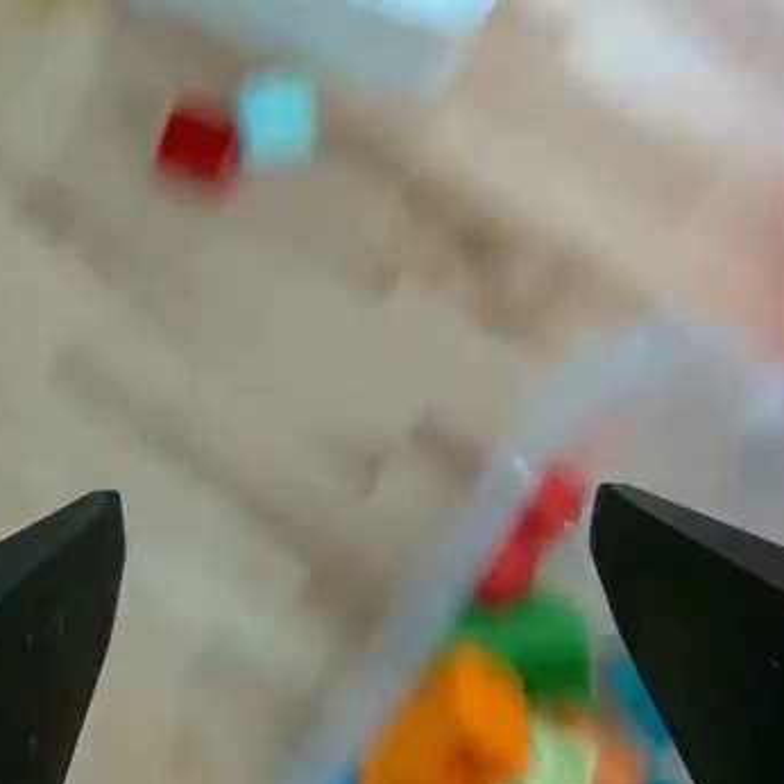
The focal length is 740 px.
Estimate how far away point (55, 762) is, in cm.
8.4
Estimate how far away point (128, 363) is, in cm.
34.4
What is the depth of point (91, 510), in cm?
9.7
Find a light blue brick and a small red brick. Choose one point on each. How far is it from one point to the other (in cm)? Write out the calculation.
Light blue brick: pixel (277, 114), depth ≈ 33.5 cm
Small red brick: pixel (198, 143), depth ≈ 33.4 cm
Offset in the image plane ≈ 3.8 cm
Depth offset = 33.5 − 33.4 = 0.1 cm
Distance = √(offset in the image plane² + depth offset²) = √(3.8² + 0.1²) = 3.8 cm
